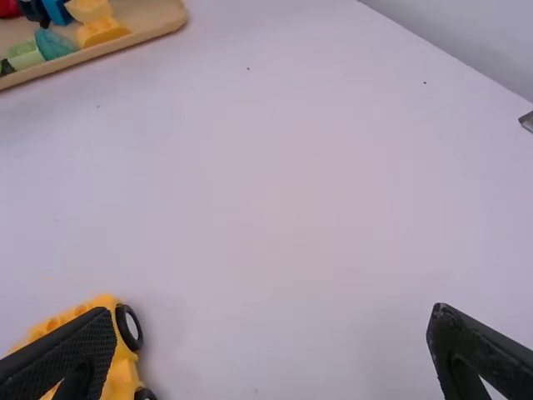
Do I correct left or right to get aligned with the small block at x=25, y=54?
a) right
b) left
b
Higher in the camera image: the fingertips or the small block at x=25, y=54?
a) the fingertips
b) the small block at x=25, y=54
b
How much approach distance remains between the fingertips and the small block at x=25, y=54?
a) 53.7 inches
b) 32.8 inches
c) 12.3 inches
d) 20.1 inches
c
